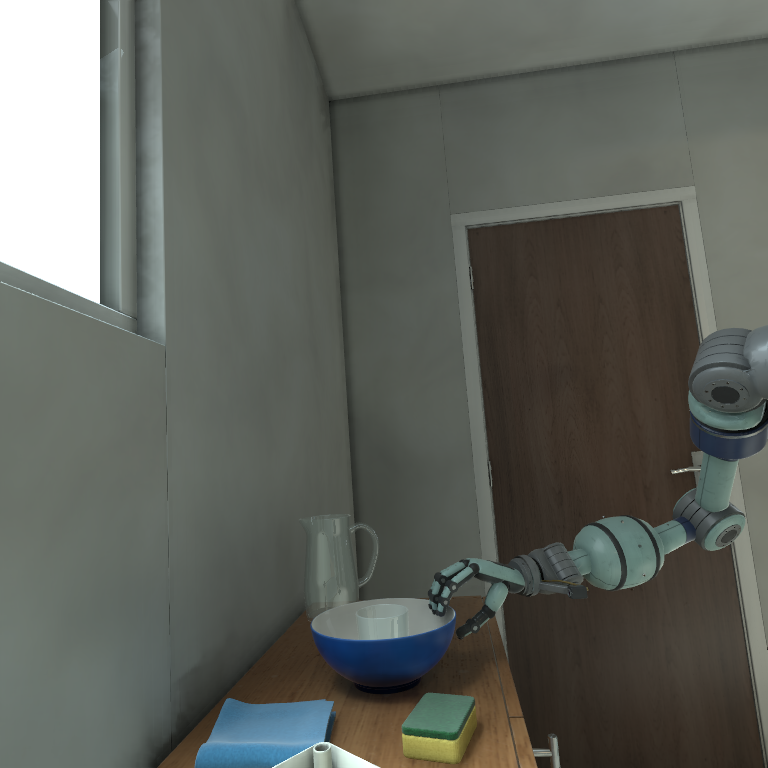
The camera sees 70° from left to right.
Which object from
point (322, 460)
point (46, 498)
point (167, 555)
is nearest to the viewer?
point (46, 498)

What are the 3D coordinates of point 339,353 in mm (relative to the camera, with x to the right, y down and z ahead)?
(-163, -112, 2015)

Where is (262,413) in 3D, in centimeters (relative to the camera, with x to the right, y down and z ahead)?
(-24.7, 6.0, 111.9)

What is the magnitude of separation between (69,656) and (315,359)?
115.9cm

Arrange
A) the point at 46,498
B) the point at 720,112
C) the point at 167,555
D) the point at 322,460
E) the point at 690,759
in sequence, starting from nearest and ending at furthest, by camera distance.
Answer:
1. the point at 46,498
2. the point at 167,555
3. the point at 322,460
4. the point at 690,759
5. the point at 720,112

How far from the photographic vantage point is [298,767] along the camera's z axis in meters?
0.508

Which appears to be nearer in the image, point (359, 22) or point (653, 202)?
point (359, 22)

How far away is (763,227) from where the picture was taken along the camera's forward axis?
1986mm

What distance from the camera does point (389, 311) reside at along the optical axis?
2112 mm

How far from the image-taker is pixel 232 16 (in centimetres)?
114.4

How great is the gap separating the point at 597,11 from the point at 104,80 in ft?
5.928

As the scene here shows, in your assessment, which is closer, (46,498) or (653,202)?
(46,498)

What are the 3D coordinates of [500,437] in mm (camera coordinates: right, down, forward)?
(427, 196, 2017)

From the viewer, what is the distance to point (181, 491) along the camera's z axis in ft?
2.489

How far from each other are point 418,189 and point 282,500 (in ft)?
4.743

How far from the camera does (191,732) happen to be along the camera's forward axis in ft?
2.290

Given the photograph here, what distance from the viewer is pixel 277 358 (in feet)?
4.109

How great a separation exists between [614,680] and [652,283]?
4.592ft

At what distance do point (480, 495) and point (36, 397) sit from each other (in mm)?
1668

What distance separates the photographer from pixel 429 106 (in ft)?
7.224

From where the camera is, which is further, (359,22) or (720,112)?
(720,112)

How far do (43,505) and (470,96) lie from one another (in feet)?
7.215

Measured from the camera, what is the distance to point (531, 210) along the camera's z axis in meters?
2.097
